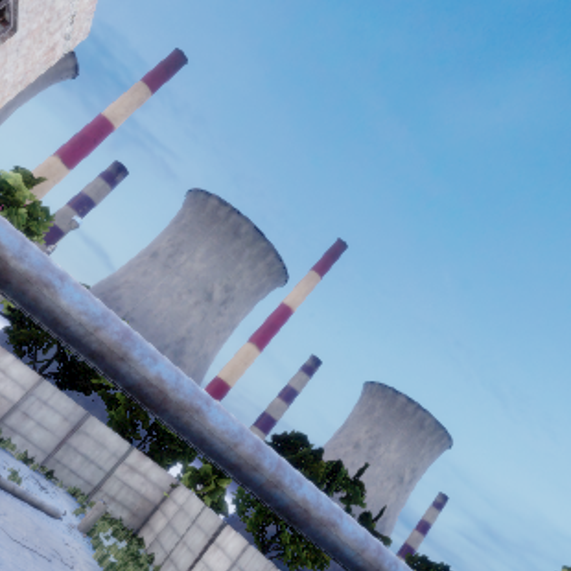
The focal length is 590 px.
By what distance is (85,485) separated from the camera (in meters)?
31.7

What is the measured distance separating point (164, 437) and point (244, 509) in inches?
368

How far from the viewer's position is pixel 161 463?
36.2m

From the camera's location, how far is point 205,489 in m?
33.7

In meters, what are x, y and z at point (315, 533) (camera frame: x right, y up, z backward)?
(0.42, -3.30, -7.35)

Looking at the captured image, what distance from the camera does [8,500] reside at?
2135 cm

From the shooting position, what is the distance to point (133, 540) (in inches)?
1124

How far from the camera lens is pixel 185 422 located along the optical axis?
6.82 metres

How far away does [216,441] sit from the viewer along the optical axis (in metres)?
6.91

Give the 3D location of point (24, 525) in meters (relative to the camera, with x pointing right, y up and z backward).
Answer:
(-8.45, -8.11, -19.64)

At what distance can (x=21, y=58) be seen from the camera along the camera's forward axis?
16555 millimetres

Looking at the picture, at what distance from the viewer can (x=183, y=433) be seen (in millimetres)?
6918

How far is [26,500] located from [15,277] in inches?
765

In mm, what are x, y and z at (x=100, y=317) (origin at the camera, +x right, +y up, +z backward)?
(-1910, -424, -6579)

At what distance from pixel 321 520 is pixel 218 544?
64.2 ft
